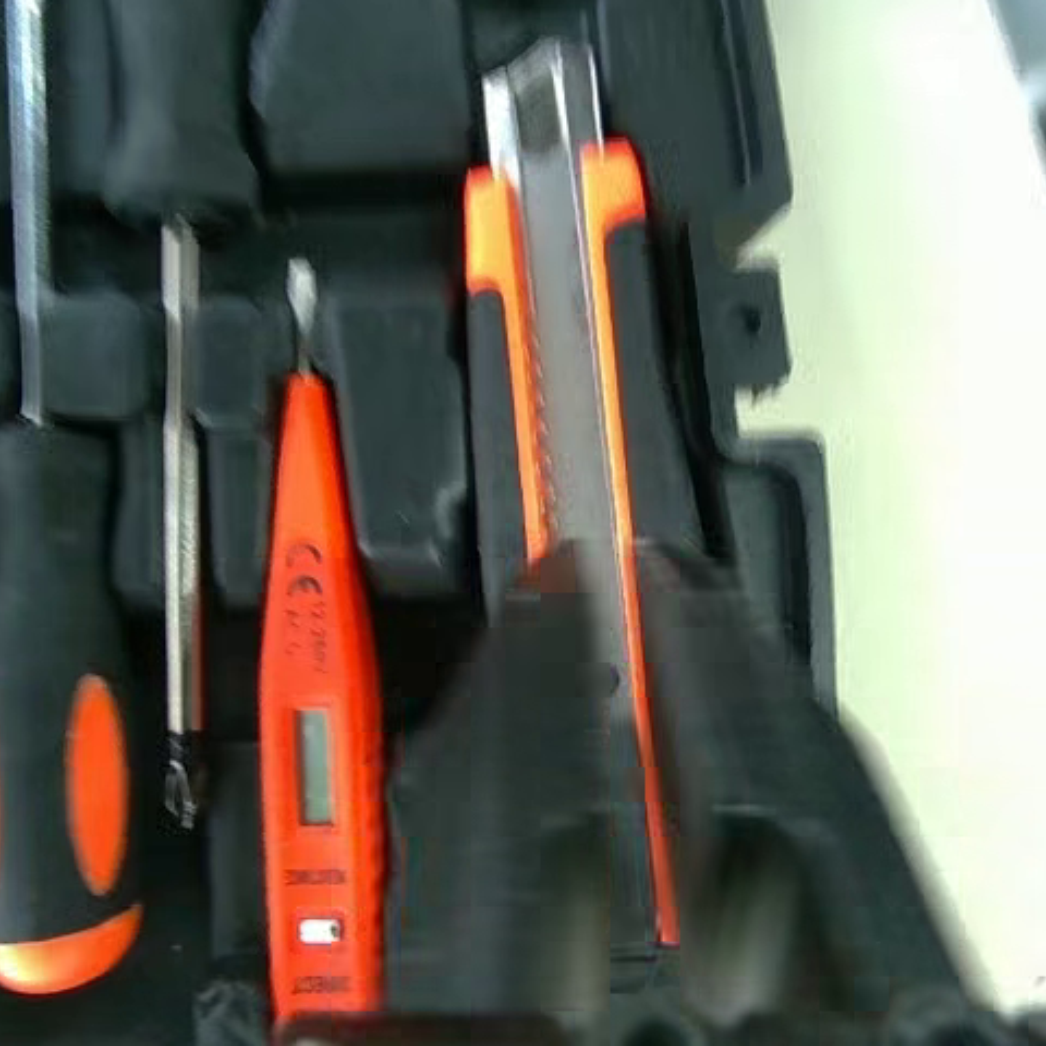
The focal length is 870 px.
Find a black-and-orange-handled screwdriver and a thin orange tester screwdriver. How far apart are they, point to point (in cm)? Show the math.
Black-and-orange-handled screwdriver: pixel (46, 763), depth ≈ 11.8 cm
Thin orange tester screwdriver: pixel (317, 696), depth ≈ 12.3 cm
Difference in the image plane ≈ 3.7 cm
Depth difference = 12.3 - 11.8 = 0.5 cm
Total distance = √(difference in the image plane² + depth difference²) = √(3.7² + 0.5²) = 3.7 cm
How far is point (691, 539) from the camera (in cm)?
11.3
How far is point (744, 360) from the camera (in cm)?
13.6
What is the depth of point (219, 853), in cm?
12.7
